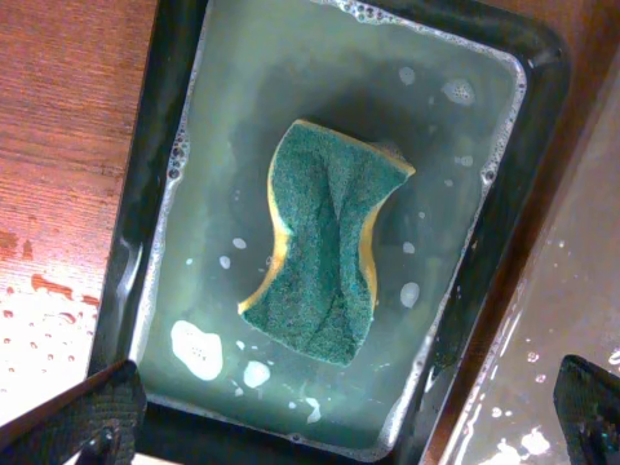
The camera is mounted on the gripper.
Question: Depth of the surface at (342,69) from the viewer (metres)? Round it.
Answer: 0.22m

Question: Roughly how far is the sponge near (327,239) from the surface at (102,238) in the actual scene (metres)? Round it.
Answer: 0.14m

Question: Estimate how far from the lens the sponge near (327,239) is. (in metres) Round it.
Answer: 0.21m

Question: Please estimate how far the surface at (268,375) lies from the surface at (324,65). (in metres) Round it.
Answer: 0.19m

Question: Estimate the camera's range to the surface at (344,253). (in metres) Round it.
Answer: 0.21m

Question: The surface at (102,238): more than 0.1m from the lens or not?
Answer: yes

Question: Distance of the surface at (366,318) from the lens (metres)? Round it.
Answer: 0.22m

Question: Hey, which is nearer the camera, the surface at (268,375) or the surface at (324,65)?
Answer: the surface at (324,65)

